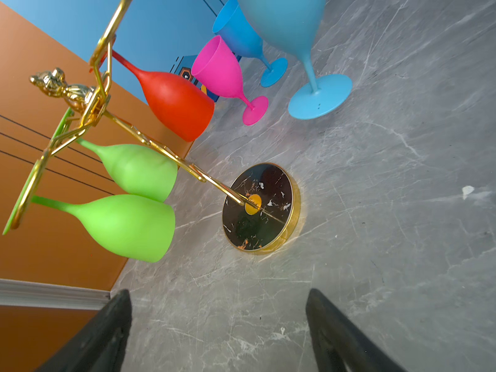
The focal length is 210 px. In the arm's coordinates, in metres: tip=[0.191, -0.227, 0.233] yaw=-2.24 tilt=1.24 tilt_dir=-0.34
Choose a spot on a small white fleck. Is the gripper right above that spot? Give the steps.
Small white fleck: at (467, 189)
Going straight down, the gripper lands at: (358, 328)
Error right in the image: about 0.138 m
Error up in the image: about 0.101 m
Image right, in the arm's axes = (cos(yaw), sin(yaw)) = (cos(-2.24), sin(-2.24)) = (-0.620, -0.784)
Image up, in the arm's axes = (-sin(yaw), cos(yaw)) = (0.784, -0.620)
Move = error right * image right + error up * image up = 0.138 * (-0.620, -0.784) + 0.101 * (0.784, -0.620) = (-0.006, -0.171) m
Target = tip + move = (0.191, -0.227) + (-0.006, -0.171) = (0.185, -0.398) m
Length of the move = sqrt((-0.006)^2 + (-0.171)^2) = 0.171 m
Lined up (within 0.02 m)? 0.171 >= 0.02, so no
